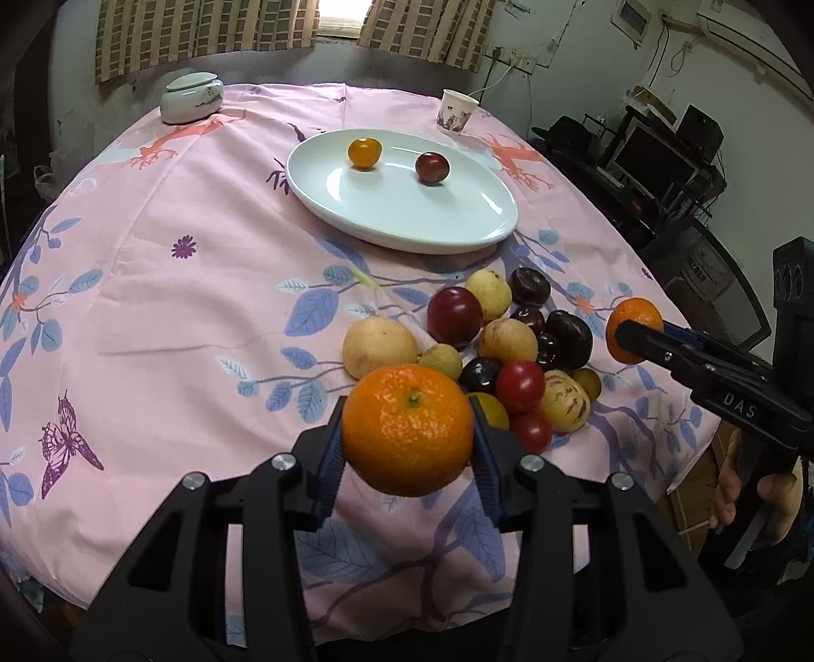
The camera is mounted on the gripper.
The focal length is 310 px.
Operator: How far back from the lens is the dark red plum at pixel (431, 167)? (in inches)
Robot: That's 13.2in.
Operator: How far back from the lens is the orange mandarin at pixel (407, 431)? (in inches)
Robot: That's 3.7in.
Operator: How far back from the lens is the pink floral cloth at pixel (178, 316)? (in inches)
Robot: That's 7.1in.
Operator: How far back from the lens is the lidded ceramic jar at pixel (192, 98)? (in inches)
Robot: That's 13.9in.
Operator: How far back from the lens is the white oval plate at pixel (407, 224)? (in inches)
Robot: That's 11.5in.
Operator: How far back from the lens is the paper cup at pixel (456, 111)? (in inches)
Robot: That's 19.1in.
